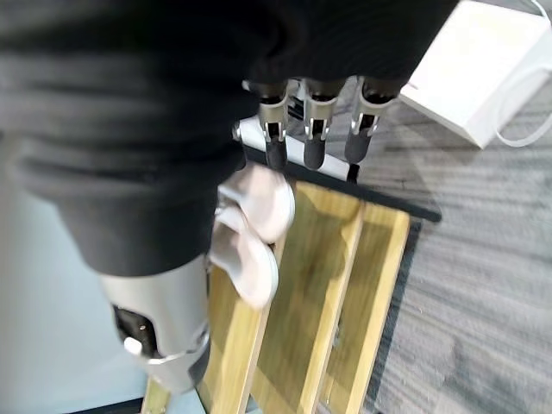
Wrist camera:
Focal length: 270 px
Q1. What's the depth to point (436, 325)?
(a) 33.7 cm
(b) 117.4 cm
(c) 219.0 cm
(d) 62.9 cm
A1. d

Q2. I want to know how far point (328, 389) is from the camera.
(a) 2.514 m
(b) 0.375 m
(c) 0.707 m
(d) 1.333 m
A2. c

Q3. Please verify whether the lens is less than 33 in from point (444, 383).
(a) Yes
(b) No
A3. a

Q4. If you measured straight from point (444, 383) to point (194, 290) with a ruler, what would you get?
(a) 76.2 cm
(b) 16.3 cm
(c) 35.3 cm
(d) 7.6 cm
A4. a

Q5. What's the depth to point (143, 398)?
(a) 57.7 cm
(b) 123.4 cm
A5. a

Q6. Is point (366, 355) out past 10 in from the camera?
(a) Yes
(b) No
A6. a

